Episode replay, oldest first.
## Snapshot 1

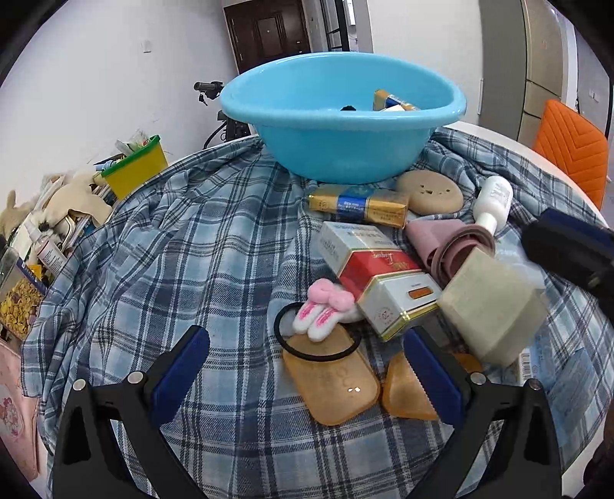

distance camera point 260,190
26.2 centimeters.
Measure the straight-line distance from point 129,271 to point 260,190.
17.3 centimeters.
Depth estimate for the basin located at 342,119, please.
14.8 centimeters.
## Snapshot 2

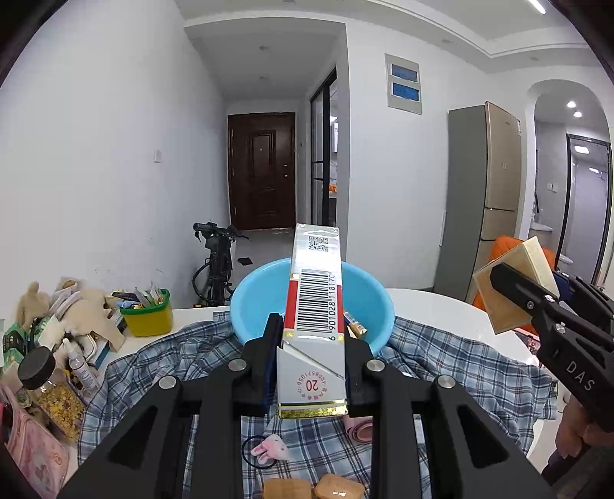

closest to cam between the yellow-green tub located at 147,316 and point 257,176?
The yellow-green tub located at 147,316.
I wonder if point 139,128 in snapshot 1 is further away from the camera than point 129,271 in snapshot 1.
Yes.
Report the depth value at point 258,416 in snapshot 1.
11.9 centimeters.
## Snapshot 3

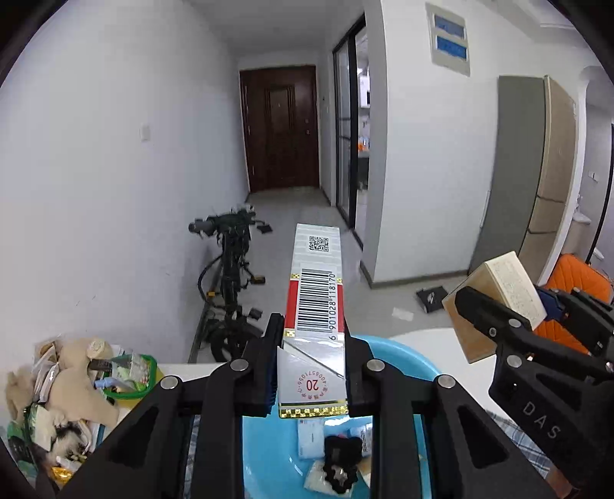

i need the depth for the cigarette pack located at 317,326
8.5 centimeters.
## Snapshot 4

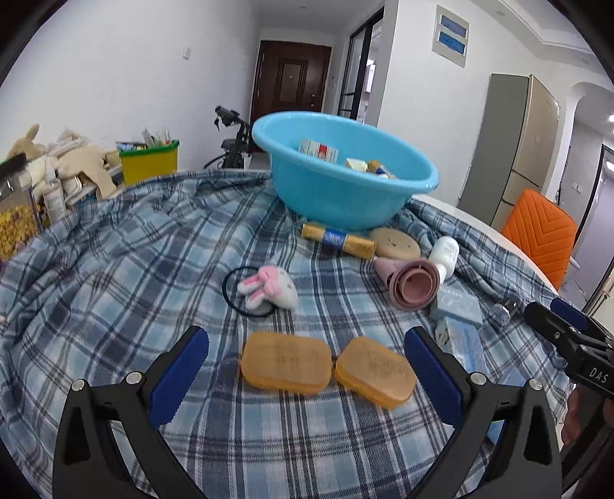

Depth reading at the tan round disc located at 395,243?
31.3 centimeters.
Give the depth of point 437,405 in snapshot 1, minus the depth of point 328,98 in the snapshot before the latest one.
-246.6 centimeters.
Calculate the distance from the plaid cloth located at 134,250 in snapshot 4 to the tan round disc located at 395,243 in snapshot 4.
32.6 centimeters.
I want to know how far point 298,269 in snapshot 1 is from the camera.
18.0 centimeters.
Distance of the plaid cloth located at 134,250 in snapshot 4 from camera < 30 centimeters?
Yes.
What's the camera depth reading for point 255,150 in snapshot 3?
353.5 centimeters.
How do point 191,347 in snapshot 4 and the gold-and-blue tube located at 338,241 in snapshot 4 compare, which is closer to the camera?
Point 191,347 in snapshot 4.
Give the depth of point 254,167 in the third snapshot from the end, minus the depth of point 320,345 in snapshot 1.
376.5 centimeters.
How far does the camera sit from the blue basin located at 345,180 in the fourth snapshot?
23.6 centimeters.
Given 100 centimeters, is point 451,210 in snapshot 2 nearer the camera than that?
No.
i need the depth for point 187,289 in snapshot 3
131.6 centimeters.
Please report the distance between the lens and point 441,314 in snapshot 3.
147.1 centimeters.
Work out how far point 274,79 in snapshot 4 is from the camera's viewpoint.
310.5 centimeters.
